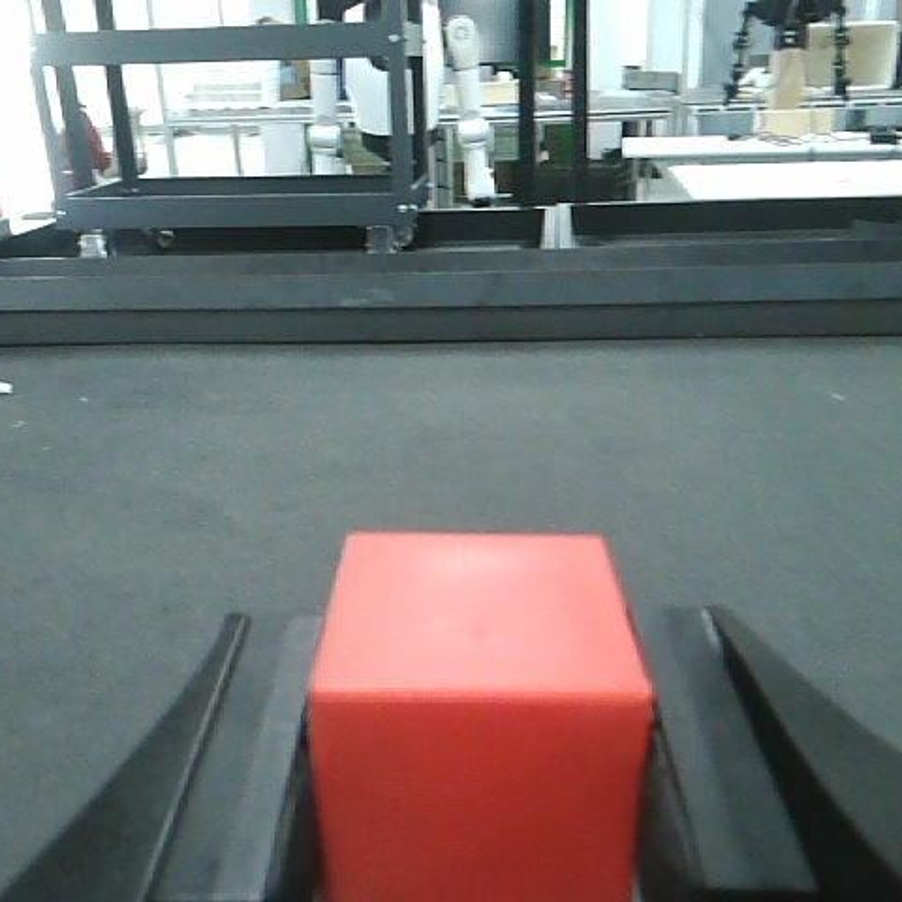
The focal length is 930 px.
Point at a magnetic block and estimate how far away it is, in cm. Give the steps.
Position in the image: (483, 690)
Opposite edges: (311, 717), (651, 717)
Span in the image = 651 - 311 = 340 px
Actual span ≈ 3.2 cm
Distance from the camera = focal length * actual span / span in the image = 930 * 3.2 / 340 = 8.8 cm
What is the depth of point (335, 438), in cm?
78.4
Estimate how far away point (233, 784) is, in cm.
8.2
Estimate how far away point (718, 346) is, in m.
0.96
